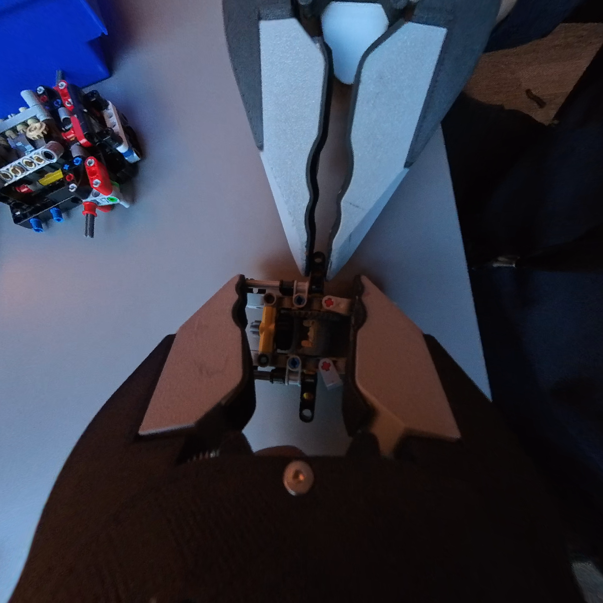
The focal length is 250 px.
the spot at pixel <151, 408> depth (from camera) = 6.6 centimeters
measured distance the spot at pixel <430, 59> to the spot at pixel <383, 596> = 13.9 centimeters
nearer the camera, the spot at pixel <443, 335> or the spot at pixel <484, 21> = the spot at pixel <484, 21>
